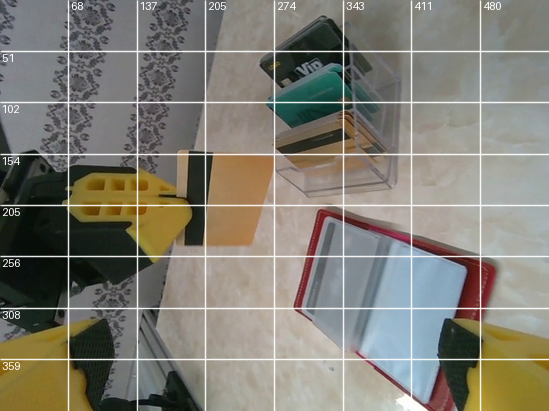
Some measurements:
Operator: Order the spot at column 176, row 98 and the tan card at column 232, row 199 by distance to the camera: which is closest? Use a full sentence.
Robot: Comparing how far the spot at column 176, row 98 and the tan card at column 232, row 199 are from the camera, the nearer is the tan card at column 232, row 199.
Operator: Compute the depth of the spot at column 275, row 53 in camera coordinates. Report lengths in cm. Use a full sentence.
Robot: Seen from the camera, the spot at column 275, row 53 lies at a depth of 29 centimeters.
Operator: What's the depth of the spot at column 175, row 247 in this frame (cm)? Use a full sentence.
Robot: The camera is separated from the spot at column 175, row 247 by 64 centimeters.
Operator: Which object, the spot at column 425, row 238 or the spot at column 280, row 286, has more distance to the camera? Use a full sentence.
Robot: From the camera's viewpoint, the farther of the spot at column 425, row 238 and the spot at column 280, row 286 is the spot at column 280, row 286.
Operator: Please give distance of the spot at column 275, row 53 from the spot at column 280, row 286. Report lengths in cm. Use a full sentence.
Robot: As the crow flies, the spot at column 275, row 53 to the spot at column 280, row 286 is 23 centimeters.
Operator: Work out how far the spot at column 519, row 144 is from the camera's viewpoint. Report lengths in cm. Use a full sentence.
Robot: The image puts the spot at column 519, row 144 at a depth of 20 centimeters.
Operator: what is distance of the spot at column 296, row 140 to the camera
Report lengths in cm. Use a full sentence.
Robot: Relative to the camera, the spot at column 296, row 140 sits at a depth of 30 centimeters.
